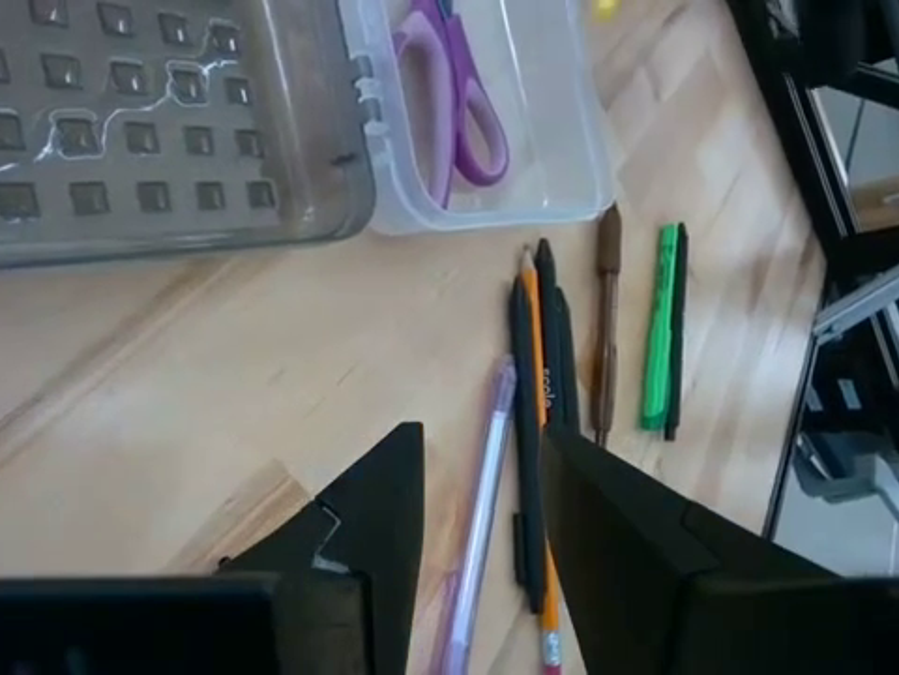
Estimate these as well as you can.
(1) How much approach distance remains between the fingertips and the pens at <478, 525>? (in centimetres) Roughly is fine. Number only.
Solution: 11
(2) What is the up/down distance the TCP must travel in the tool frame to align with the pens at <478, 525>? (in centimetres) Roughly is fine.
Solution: down 10
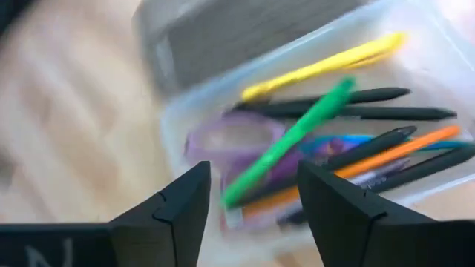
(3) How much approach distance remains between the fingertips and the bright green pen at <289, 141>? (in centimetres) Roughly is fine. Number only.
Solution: 8
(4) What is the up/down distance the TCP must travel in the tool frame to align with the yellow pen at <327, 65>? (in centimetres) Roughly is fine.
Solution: up 4
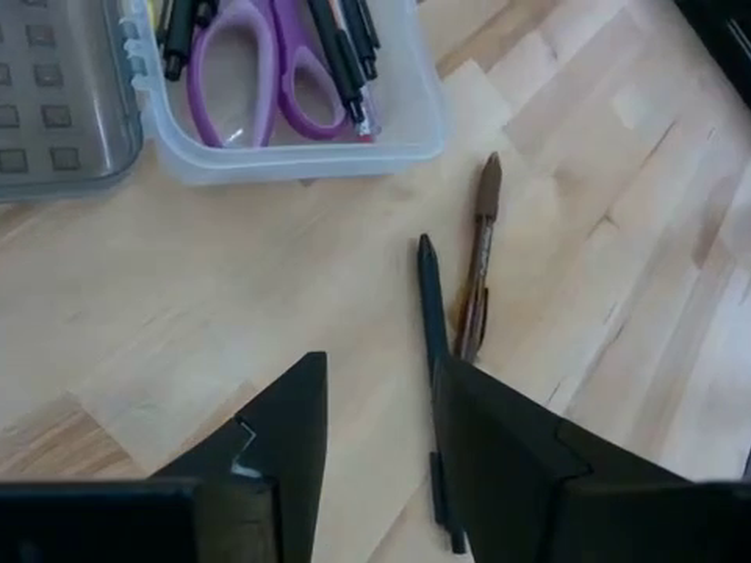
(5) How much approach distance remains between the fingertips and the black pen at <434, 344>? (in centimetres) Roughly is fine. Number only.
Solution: 12
